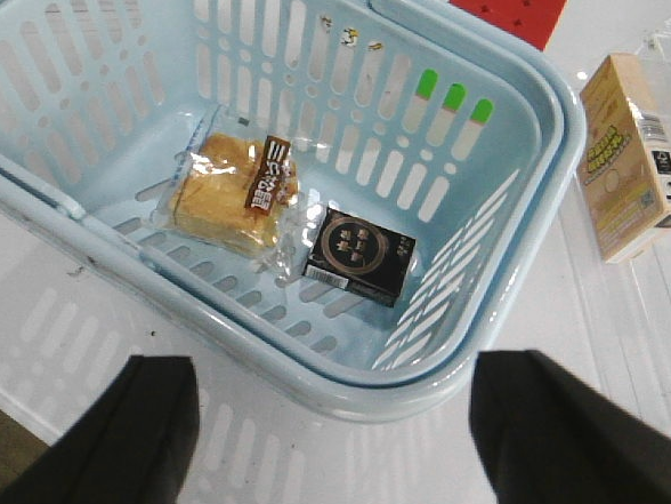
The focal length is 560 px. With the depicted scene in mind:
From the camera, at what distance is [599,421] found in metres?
0.085

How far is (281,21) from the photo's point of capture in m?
0.369

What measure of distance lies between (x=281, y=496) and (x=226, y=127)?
26.2 cm

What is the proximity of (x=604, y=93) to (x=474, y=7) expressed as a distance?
0.130 meters

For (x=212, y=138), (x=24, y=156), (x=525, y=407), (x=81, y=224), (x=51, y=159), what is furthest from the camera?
(x=212, y=138)

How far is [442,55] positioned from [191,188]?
0.192 m

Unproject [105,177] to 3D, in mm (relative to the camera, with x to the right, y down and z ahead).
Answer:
(-180, -58, 437)

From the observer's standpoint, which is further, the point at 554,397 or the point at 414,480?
the point at 414,480

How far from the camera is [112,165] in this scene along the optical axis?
1.444 feet

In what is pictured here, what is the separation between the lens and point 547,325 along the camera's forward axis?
44.7cm

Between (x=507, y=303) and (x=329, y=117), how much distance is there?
8.81 inches

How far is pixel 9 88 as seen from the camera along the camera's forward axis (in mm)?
322

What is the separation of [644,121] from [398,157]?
7.71 inches

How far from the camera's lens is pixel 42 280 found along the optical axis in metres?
0.408

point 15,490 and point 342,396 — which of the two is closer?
point 15,490

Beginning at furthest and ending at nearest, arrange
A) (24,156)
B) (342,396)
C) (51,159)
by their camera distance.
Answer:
(51,159) → (24,156) → (342,396)

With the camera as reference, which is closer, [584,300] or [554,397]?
[554,397]

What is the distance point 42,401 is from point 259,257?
17.5 centimetres

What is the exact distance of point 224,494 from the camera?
0.362 metres

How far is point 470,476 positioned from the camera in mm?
388

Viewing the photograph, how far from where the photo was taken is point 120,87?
0.407m

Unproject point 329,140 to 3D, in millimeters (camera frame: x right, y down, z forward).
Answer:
(-5, -86, 431)

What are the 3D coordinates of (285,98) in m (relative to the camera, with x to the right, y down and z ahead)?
(-0.037, -0.115, 0.421)
